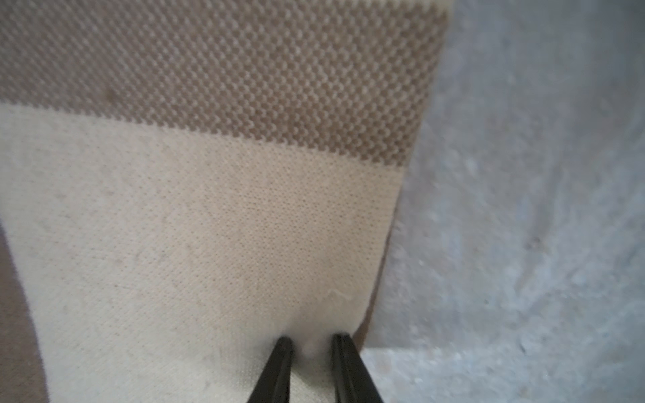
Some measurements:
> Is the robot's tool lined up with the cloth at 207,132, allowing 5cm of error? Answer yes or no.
No
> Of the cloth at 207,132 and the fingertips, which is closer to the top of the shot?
The cloth at 207,132 is closer to the top edge than the fingertips.
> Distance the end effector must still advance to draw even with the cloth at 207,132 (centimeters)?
0.8cm from the fingertips.
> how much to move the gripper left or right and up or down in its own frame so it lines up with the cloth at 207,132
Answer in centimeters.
Move 3.3cm left and 7.7cm up.
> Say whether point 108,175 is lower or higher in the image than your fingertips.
Point 108,175 is higher in the image.
